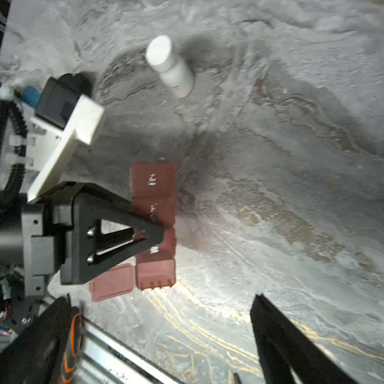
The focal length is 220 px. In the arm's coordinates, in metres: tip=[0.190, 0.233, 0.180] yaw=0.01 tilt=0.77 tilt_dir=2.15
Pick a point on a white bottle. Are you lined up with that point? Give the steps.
White bottle: pixel (171, 66)
Going straight down, the gripper lands at: (229, 256)
Gap right in the picture ≈ -0.041 m
Gap up in the picture ≈ 0.196 m
Picture right, in the arm's axes = (cos(yaw), sin(yaw)) = (cos(0.01), sin(0.01)) = (1.000, 0.010)
Picture up, in the arm's axes = (-sin(yaw), cos(yaw)) = (-0.010, 1.000)
Move = gap right × picture right + gap up × picture up = -0.041 × (1.000, 0.010) + 0.196 × (-0.010, 1.000) = (-0.043, 0.196) m
Goal = tip + move = (0.190, 0.233) + (-0.043, 0.196) = (0.147, 0.429) m
Distance to move = √((-0.043)² + 0.196²) = 0.201 m
Lined up (within 0.02 m)? 0.201 ≥ 0.02, so no
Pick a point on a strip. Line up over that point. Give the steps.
Strip: pixel (153, 181)
Going straight down, the gripper lands at: (229, 256)
Gap right in the picture ≈ -0.044 m
Gap up in the picture ≈ 0.069 m
Picture right, in the arm's axes = (cos(yaw), sin(yaw)) = (cos(0.01), sin(0.01)) = (1.000, 0.010)
Picture up, in the arm's axes = (-sin(yaw), cos(yaw)) = (-0.010, 1.000)
Move = gap right × picture right + gap up × picture up = -0.044 × (1.000, 0.010) + 0.069 × (-0.010, 1.000) = (-0.045, 0.069) m
Goal = tip + move = (0.190, 0.233) + (-0.045, 0.069) = (0.145, 0.302) m
Distance to move = √((-0.045)² + 0.069²) = 0.082 m
Lined up before the move (within 0.02 m)? 0.082 ≥ 0.02, so no
